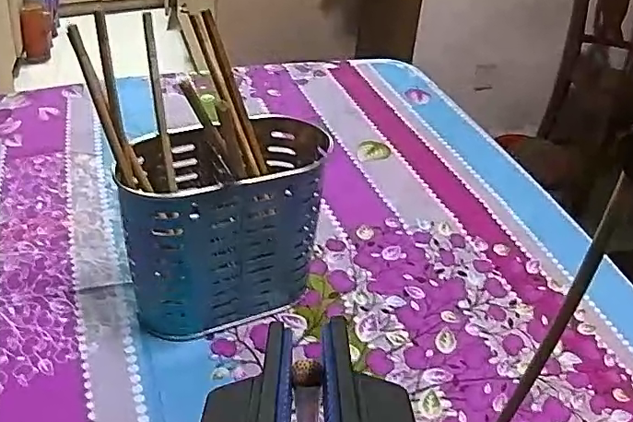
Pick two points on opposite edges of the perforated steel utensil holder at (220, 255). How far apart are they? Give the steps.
Real size ≈ 13.8 cm
Edges: (126, 243), (318, 211)
Size in the image = √((318 − 126)² + (243 − 211)²) = 195 px
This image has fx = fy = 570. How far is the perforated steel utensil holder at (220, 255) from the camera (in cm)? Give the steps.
Depth = focal length × real size ÷ size in the image = 570 × 13.8 ÷ 195 = 40.3 cm
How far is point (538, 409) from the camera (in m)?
0.392
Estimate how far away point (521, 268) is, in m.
0.521
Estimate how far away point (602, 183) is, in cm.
193.9
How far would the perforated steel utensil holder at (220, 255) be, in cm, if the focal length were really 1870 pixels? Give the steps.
Depth = focal length × real size ÷ size in the image = 1870 × 13.8 ÷ 195 = 132.3 cm
